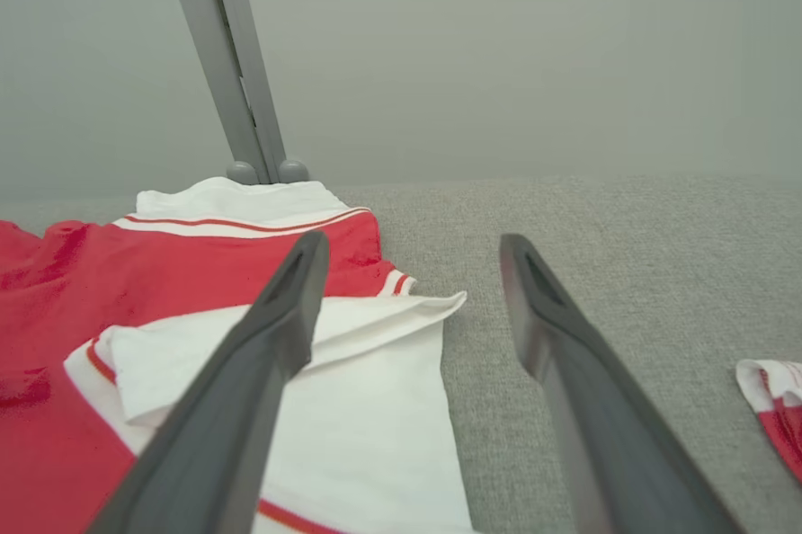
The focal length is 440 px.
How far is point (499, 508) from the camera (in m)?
0.14
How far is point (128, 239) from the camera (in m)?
0.25
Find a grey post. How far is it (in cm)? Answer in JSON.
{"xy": [218, 31], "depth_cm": 52.3}
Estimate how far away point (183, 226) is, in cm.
27.0
